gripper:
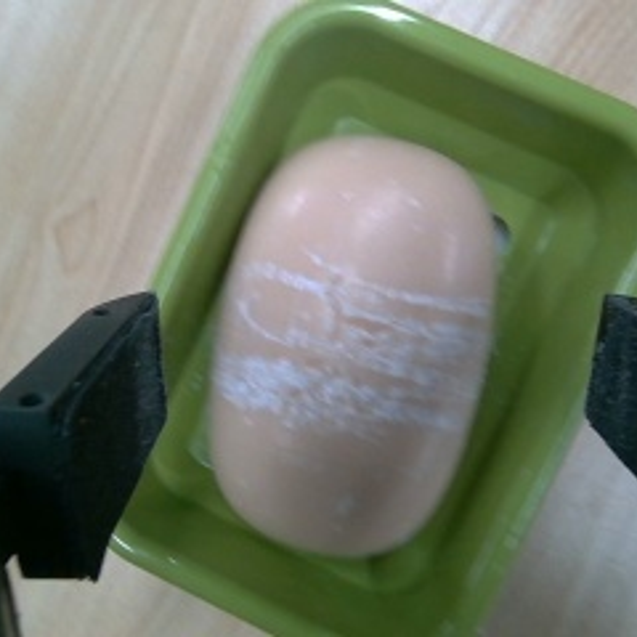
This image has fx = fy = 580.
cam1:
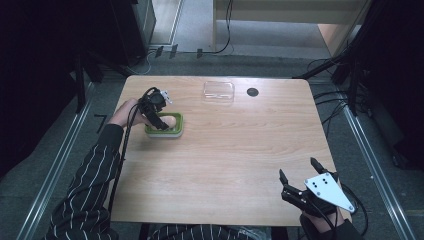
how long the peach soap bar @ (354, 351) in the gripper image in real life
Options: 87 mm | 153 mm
87 mm

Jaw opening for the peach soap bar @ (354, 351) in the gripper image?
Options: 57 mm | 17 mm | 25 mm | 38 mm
57 mm

